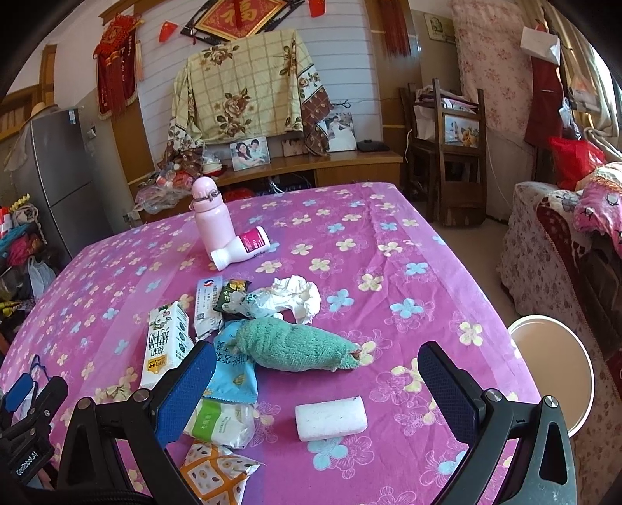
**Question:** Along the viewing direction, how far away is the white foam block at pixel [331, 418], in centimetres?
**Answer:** 16.8 centimetres

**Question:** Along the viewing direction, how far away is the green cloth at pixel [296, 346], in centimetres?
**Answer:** 21.3 centimetres

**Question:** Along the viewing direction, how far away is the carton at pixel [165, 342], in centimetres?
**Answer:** 21.7 centimetres

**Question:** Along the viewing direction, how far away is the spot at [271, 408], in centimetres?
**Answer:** 21.7 centimetres

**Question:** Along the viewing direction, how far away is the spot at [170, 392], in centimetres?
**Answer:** 6.7 centimetres

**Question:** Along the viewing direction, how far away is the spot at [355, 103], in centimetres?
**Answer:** 132.0 centimetres

